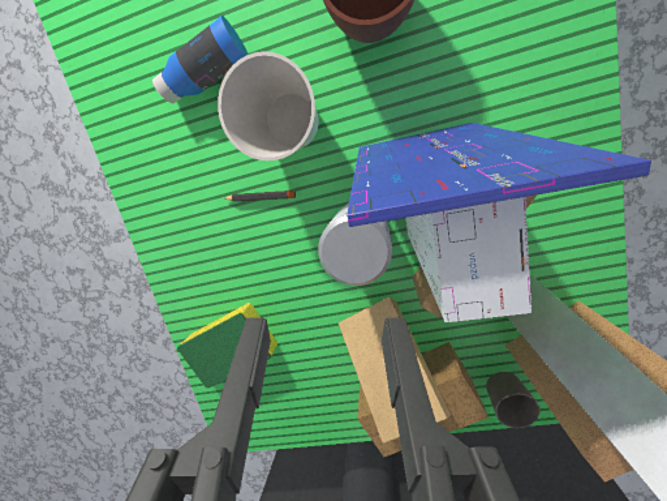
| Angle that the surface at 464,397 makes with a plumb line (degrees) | 89 |
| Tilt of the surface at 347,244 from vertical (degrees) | 90 |
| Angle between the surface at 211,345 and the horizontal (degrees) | 0 |
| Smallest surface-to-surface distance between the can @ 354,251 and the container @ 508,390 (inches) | 9.1 |
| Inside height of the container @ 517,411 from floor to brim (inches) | 1.7 |
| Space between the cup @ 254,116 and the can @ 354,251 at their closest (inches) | 2.8 |
